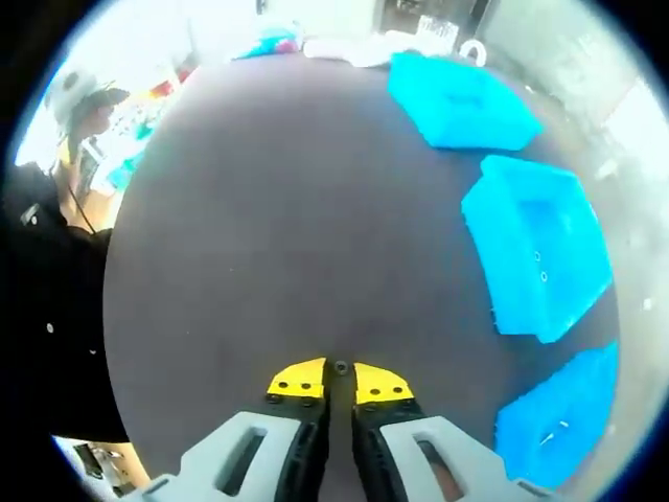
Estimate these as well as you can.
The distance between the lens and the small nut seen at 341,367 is 12 cm.
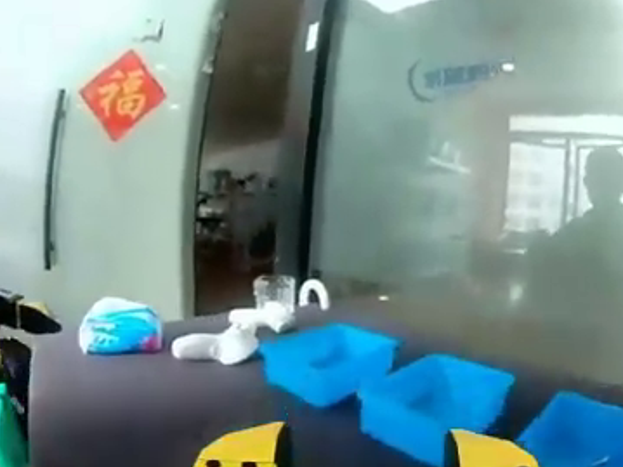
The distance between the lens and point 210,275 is 167 cm.
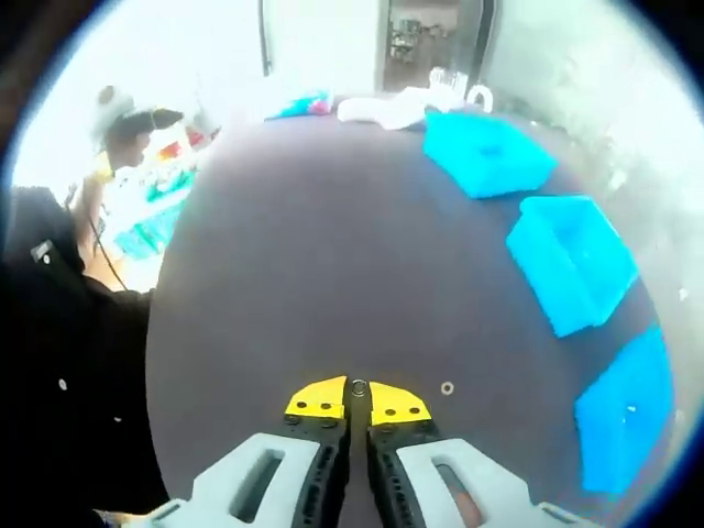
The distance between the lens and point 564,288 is 13 cm.
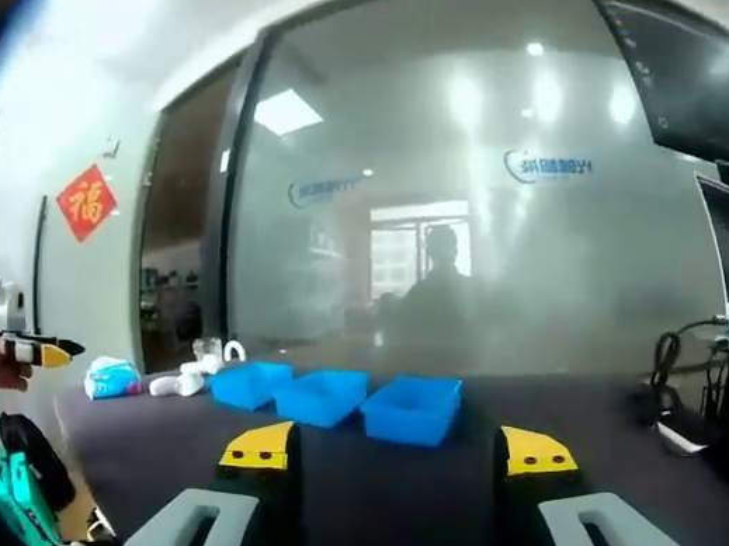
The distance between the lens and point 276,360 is 91 cm.
